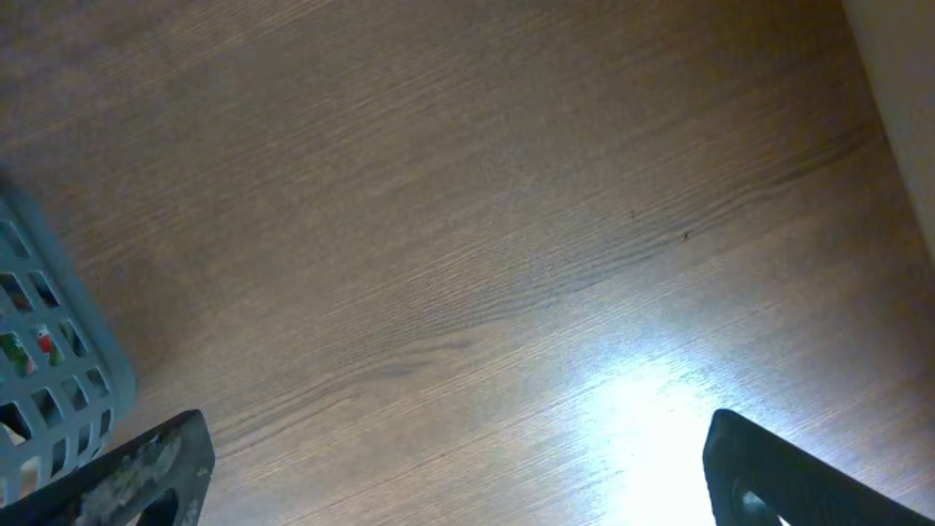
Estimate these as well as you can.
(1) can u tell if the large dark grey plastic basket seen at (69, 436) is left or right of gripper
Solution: Left.
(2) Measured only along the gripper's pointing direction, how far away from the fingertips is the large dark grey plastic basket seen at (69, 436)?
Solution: About 13.0cm.
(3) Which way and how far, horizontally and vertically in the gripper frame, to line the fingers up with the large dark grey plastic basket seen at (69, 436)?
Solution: Left 22.6cm, down 13.1cm.
